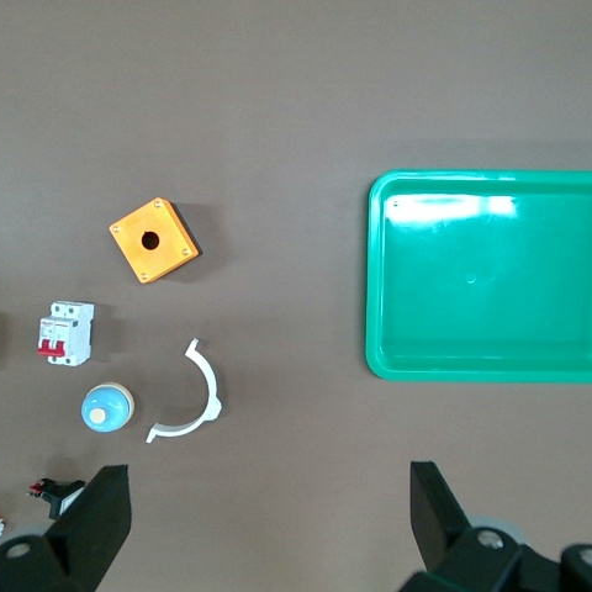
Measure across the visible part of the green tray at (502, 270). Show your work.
Physical span: about 26.2 cm
Opposite edges: (501, 380), (504, 170)
Span in the image = sqrt((504 - 501)^2 + (380 - 170)^2) = 210 px
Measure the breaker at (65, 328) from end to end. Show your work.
Physical span: about 7.8 cm
Opposite edges: (63, 364), (67, 301)
Span in the image = sqrt((67 - 63)^2 + (364 - 301)^2) = 63 px
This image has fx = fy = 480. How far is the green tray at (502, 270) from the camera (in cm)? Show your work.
Depth = focal length * physical span / span in the image = 480 * 26.2 / 210 = 59.9 cm
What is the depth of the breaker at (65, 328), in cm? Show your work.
Depth = focal length * physical span / span in the image = 480 * 7.8 / 63 = 59.4 cm
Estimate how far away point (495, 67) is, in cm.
59.2
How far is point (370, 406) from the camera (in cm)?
64.0
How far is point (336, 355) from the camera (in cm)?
63.4
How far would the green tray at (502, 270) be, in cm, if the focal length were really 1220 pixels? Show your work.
Depth = focal length * physical span / span in the image = 1220 * 26.2 / 210 = 152.2 cm
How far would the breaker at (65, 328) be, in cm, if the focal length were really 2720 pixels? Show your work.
Depth = focal length * physical span / span in the image = 2720 * 7.8 / 63 = 336.8 cm
